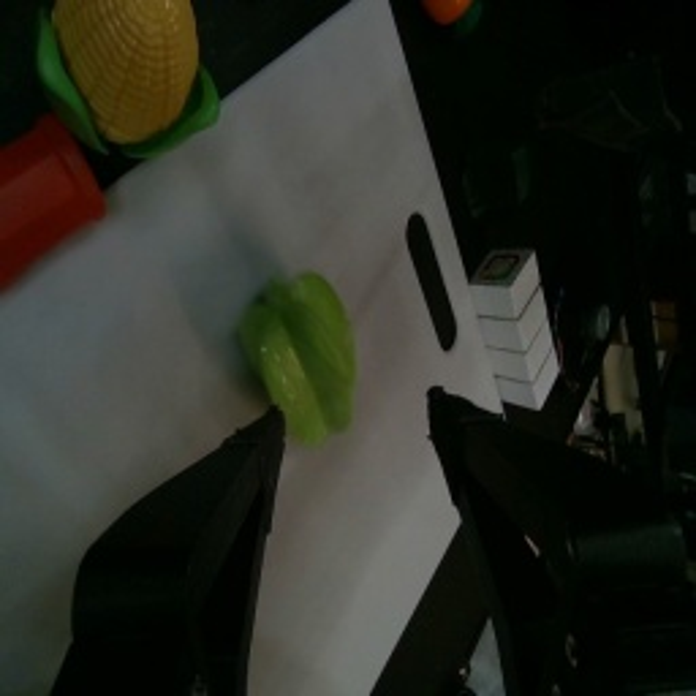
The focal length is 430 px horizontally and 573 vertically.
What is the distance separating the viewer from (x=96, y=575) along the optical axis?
7.0cm

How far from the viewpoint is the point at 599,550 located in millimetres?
72

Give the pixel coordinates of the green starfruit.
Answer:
[308, 352]

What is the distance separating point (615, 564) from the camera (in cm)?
7.2

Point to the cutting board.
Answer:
[164,411]

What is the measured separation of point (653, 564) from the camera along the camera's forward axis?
72 millimetres

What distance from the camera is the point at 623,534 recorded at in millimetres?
72

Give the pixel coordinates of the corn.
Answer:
[129,63]
